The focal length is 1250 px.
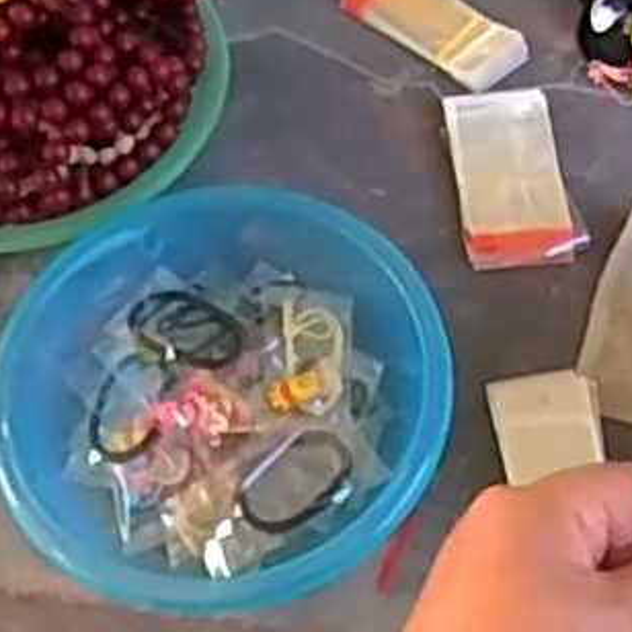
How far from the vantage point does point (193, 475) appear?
0.670m

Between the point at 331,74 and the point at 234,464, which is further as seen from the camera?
the point at 331,74

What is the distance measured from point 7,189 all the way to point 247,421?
181 mm

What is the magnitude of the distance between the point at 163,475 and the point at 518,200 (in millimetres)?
269

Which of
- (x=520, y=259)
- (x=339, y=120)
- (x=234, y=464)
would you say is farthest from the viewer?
(x=339, y=120)

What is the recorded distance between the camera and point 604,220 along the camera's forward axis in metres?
0.760

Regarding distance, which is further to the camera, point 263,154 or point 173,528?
point 263,154

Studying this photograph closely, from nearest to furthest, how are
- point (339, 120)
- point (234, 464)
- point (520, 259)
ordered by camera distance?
point (234, 464) → point (520, 259) → point (339, 120)

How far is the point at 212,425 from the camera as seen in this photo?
0.662 meters

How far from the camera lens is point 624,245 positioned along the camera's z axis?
0.744 metres

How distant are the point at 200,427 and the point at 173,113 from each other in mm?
185

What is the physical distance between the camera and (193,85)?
2.418ft

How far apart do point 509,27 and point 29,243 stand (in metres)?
0.342

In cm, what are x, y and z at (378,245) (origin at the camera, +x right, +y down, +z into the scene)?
(3.4, -3.8, 67.1)

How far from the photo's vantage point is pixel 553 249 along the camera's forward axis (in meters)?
0.735

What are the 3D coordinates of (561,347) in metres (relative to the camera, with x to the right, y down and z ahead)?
(0.142, 0.019, 0.721)

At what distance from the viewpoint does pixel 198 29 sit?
29.89 inches

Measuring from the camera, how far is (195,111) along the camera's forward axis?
739 millimetres

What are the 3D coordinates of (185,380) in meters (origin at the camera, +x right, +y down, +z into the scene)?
(-0.068, 0.034, 0.682)

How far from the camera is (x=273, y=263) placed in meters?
0.731

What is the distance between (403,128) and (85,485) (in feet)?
0.989

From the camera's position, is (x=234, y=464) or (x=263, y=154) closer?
(x=234, y=464)

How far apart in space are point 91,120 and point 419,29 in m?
0.259
